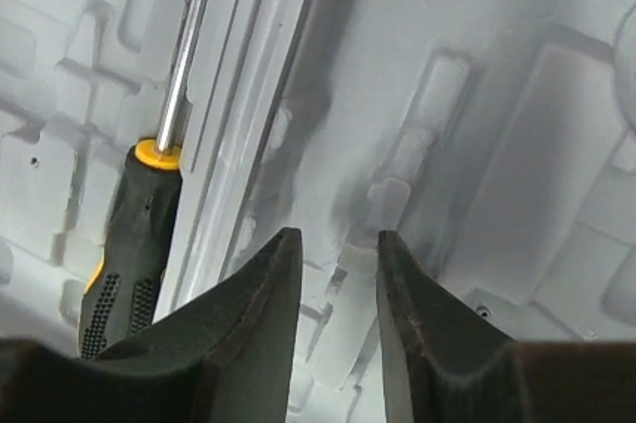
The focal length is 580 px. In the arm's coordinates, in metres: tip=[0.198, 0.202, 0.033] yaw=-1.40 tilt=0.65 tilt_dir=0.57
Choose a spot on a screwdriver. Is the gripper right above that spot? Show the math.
Screwdriver: at (121, 299)
Where the gripper would land: (352, 228)
Offset right in the image ≈ -0.065 m
Offset up in the image ≈ -0.023 m
Image right, in the arm's axes = (cos(yaw), sin(yaw)) = (cos(-1.40), sin(-1.40)) = (0.170, -0.985)
Image up, in the arm's axes = (-sin(yaw), cos(yaw)) = (0.985, 0.170)
Move = offset right × image right + offset up × image up = -0.065 × (0.170, -0.985) + (-0.023) × (0.985, 0.170) = (-0.034, 0.060) m
New position = tip + move = (0.198, 0.202) + (-0.034, 0.060) = (0.164, 0.262) m
Distance to move = √((-0.034)² + 0.060²) = 0.069 m
Lined up (within 0.02 m)? 0.069 ≥ 0.02, so no
